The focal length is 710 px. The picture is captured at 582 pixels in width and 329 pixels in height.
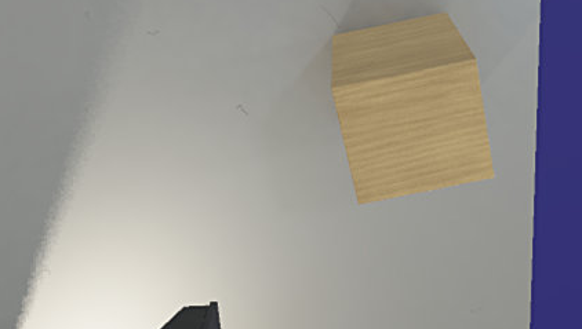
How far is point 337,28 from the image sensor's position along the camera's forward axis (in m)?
0.263

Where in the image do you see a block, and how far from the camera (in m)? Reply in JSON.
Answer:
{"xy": [410, 108], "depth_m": 0.210}

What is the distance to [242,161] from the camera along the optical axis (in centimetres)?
28.9

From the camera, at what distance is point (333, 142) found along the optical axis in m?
0.283

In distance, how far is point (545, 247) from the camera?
30.1 centimetres

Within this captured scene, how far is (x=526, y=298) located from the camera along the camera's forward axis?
1.017ft

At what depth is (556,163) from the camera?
0.284 metres

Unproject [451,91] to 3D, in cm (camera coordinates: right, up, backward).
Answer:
(4.8, 2.2, -20.6)

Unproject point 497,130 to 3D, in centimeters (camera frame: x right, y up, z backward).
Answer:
(8.3, 1.4, -27.7)

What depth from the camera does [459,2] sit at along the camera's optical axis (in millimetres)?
256

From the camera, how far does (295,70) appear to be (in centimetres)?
27.1
